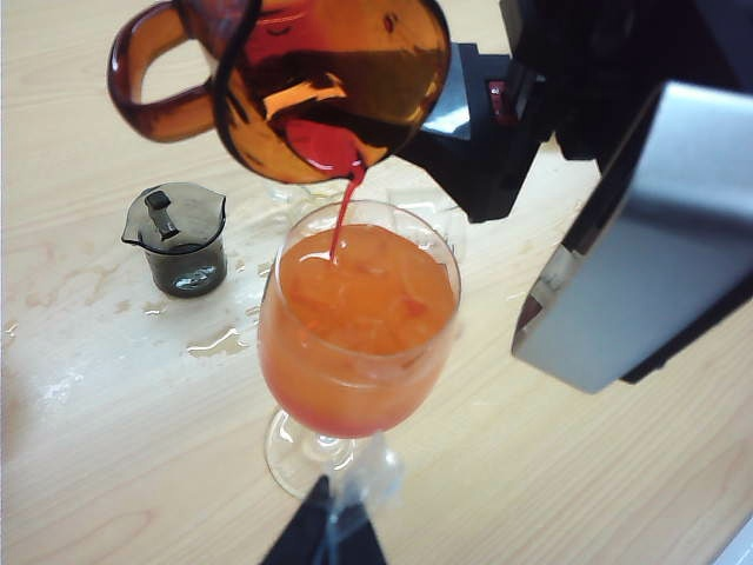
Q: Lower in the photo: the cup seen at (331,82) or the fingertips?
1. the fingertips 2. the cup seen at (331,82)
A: 1. the fingertips
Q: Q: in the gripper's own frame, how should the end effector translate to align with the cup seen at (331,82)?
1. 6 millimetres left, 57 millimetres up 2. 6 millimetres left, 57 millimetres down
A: 1. 6 millimetres left, 57 millimetres up
